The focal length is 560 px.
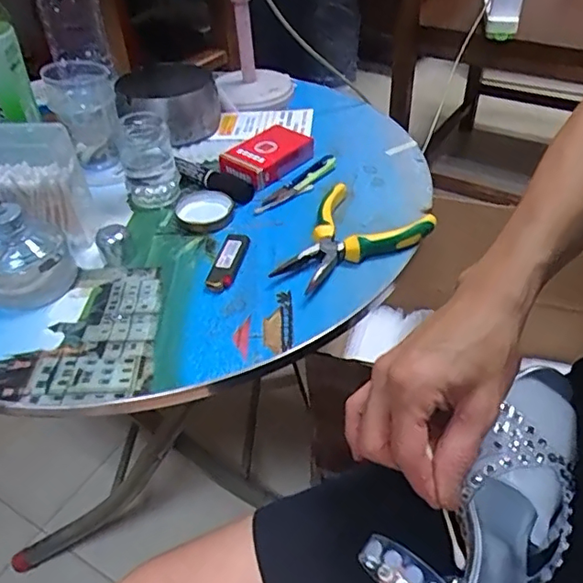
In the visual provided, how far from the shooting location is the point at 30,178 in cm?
46.8

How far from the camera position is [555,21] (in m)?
1.698

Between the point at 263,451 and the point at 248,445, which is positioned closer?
the point at 248,445

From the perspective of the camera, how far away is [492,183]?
121.0cm

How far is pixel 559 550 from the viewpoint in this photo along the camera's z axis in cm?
35.2

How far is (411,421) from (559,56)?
942 mm

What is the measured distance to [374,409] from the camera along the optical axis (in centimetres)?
33.8

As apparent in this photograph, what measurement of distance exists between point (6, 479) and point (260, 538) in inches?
24.73

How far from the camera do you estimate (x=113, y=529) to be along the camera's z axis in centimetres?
80.1

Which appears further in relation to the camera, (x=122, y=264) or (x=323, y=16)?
(x=323, y=16)

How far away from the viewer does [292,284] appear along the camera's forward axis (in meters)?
0.453

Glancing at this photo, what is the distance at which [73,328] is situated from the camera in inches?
16.89

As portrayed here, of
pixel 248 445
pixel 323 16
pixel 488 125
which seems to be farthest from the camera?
pixel 323 16

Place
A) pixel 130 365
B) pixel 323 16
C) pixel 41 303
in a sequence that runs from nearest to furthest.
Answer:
pixel 130 365 < pixel 41 303 < pixel 323 16

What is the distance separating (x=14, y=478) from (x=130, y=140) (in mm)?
611

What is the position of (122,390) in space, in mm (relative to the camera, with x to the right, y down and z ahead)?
(-116, 68, 384)

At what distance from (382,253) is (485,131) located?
143.0 centimetres

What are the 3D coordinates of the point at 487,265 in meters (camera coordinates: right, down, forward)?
(0.131, -0.018, 0.375)

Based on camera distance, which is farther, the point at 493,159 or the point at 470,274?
the point at 493,159

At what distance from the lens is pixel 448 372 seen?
318 millimetres

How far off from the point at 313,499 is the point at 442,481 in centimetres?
13.5

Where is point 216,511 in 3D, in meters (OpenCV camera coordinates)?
(-0.109, 0.321, 0.817)

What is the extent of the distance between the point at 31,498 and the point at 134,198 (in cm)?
55.6
